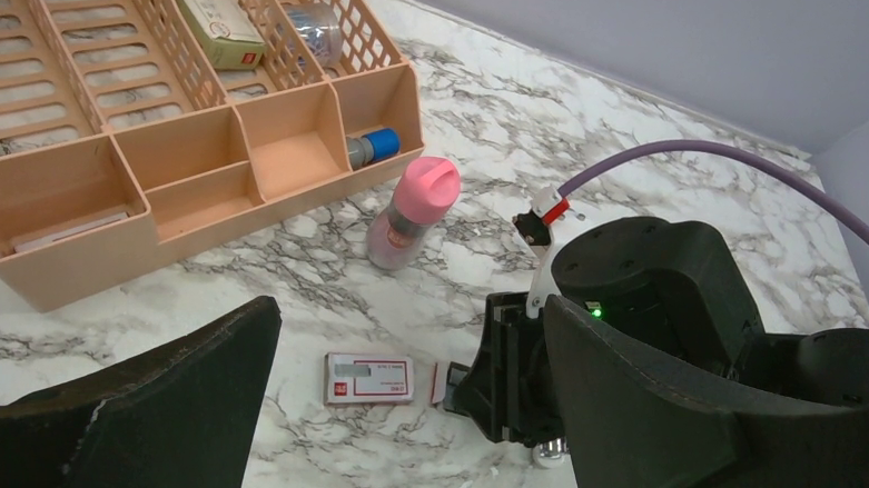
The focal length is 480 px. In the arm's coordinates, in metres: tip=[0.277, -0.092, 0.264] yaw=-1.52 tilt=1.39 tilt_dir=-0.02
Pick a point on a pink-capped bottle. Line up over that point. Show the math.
Pink-capped bottle: pixel (424, 197)
Where the gripper would land: (297, 425)
Gap right in the image ≈ 0.052 m
Gap up in the image ≈ 0.134 m
Image right, in the arm's axes = (cos(yaw), sin(yaw)) = (cos(-1.52), sin(-1.52)) = (0.051, -0.999)
Image up, in the arm's axes = (-sin(yaw), cos(yaw)) = (0.999, 0.051)
Move = gap right × image right + gap up × image up = 0.052 × (0.051, -0.999) + 0.134 × (0.999, 0.051) = (0.137, -0.045) m
Goal = tip + move = (0.277, -0.092) + (0.137, -0.045) = (0.414, -0.137) m
Distance to move = √(0.137² + (-0.045)²) = 0.144 m
Lined up to begin with (within 0.02 m)? 0.144 ≥ 0.02, so no
